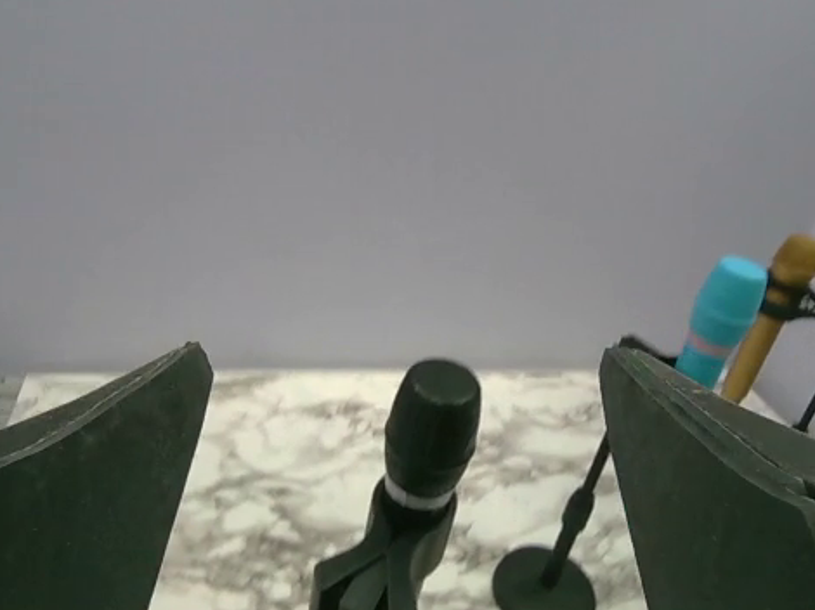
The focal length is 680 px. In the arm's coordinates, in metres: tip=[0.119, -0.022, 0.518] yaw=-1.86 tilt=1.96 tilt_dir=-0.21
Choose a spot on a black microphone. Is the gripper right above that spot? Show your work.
Black microphone: at (430, 447)
Spot straight below the gripper: below the picture
Gap right in the picture ≈ 0.026 m
Gap up in the picture ≈ 0.122 m
Picture right, in the arm's axes = (cos(yaw), sin(yaw)) = (cos(-1.86), sin(-1.86)) = (-0.285, -0.958)
Picture up, in the arm's axes = (-sin(yaw), cos(yaw)) = (0.958, -0.285)
Move = gap right × picture right + gap up × picture up = 0.026 × (-0.285, -0.958) + 0.122 × (0.958, -0.285) = (0.109, -0.060) m
Goal = tip + move = (0.119, -0.022) + (0.109, -0.060) = (0.228, -0.082) m
Length of the move = √(0.109² + (-0.060)²) = 0.124 m
Lined up (within 0.02 m)? 0.124 ≥ 0.02, so no
